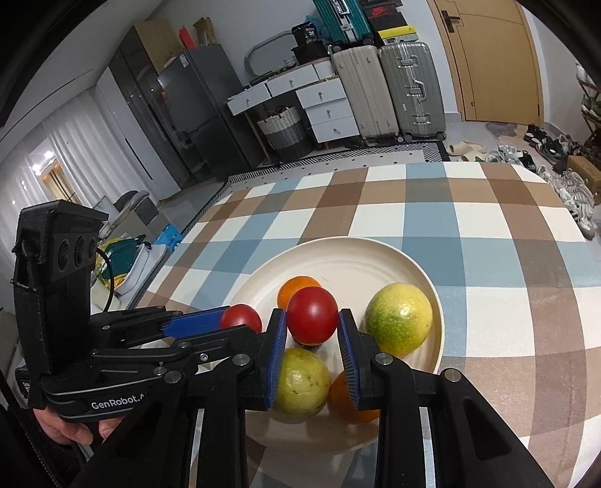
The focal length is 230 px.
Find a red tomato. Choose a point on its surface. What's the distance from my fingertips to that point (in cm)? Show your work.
Where the fingertips would meet: pixel (313, 323), depth ~ 12.9 cm
Red tomato: pixel (311, 312), depth ~ 11.6 cm
Forward = object depth - fingertip depth = 11.6 - 12.9 = -1.3 cm
Right of the fingertips ~ -0.1 cm
Down from the fingertips ~ -1.0 cm
Straight-line distance = sqrt(forward**2 + right**2 + down**2) = sqrt((-1.3)**2 + (-0.1)**2 + (-1.0)**2) = 1.6 cm
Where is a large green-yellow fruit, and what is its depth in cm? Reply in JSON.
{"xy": [399, 312], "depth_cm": 13.2}
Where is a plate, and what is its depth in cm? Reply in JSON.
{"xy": [353, 268], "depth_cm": 21.9}
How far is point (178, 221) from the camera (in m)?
2.050
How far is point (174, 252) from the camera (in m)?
0.429
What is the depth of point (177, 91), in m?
1.445
